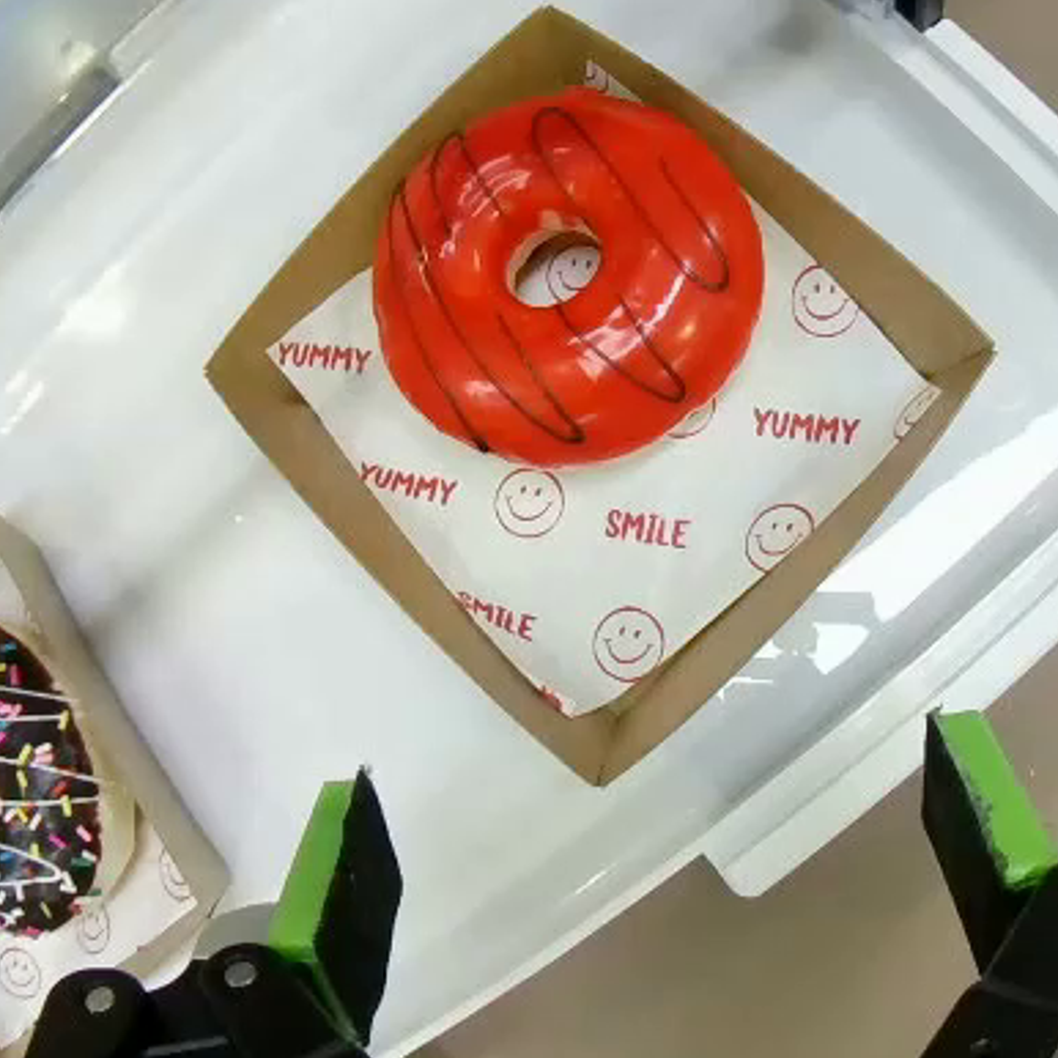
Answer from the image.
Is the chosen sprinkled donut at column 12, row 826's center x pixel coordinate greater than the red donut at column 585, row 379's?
no
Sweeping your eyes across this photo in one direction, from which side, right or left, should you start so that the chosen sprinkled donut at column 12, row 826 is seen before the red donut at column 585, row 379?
left
